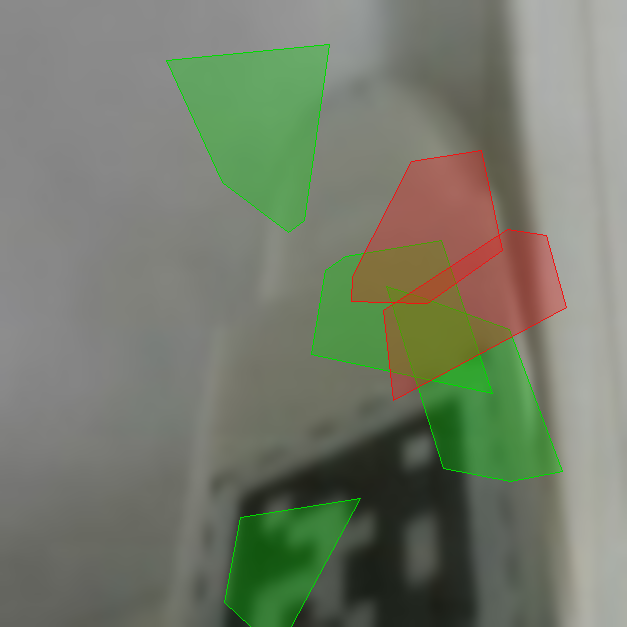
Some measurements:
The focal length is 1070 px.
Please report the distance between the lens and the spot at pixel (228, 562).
Approximately 0.089 metres.
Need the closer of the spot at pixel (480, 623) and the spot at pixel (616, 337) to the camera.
Going with the spot at pixel (480, 623).
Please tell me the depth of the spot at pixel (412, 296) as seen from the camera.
Its depth is about 0.104 metres.
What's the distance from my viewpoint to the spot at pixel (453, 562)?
Roughly 0.078 metres from the viewpoint.
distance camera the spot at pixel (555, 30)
Its depth is about 0.113 metres.
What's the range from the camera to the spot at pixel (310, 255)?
Somewhere near 0.119 metres.
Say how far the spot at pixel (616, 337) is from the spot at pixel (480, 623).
Roughly 0.053 metres in a straight line.
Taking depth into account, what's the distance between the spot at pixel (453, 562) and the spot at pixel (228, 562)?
0.020 metres or so.
